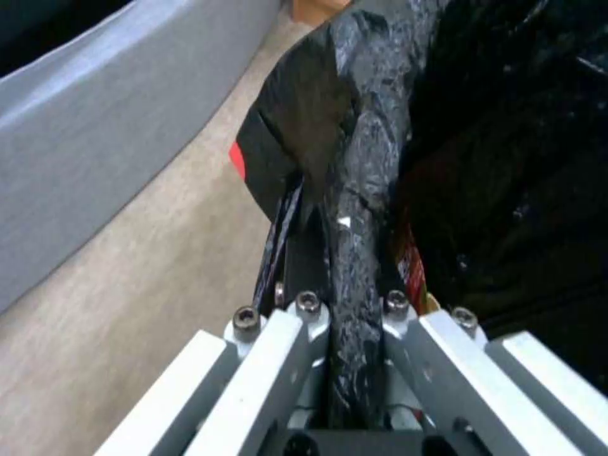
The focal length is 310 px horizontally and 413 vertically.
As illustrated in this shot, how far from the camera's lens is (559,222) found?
0.653 ft

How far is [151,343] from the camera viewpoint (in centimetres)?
40.0

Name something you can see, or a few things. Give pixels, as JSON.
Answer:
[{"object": "crinkly black bag", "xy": [373, 145]}]

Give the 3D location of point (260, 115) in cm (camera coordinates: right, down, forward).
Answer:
(-2.2, -4.4, 16.2)

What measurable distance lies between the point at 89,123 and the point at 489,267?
44.9cm

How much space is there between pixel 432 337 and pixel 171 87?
488mm

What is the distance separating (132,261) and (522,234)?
46.6 centimetres

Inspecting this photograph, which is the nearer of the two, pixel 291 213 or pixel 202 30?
pixel 291 213

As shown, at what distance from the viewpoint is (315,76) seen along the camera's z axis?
0.13 meters

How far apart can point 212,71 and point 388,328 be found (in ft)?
1.75

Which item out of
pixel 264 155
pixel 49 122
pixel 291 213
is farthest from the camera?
pixel 49 122

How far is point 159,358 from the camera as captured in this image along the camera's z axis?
0.39 meters

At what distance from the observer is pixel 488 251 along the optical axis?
0.745 feet

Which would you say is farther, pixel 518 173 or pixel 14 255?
pixel 14 255

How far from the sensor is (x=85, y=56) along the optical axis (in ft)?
1.18

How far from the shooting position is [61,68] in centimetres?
34.5

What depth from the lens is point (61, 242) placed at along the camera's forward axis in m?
0.41

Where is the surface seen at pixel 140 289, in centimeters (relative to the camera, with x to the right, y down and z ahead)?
(-22.7, 6.5, 43.1)
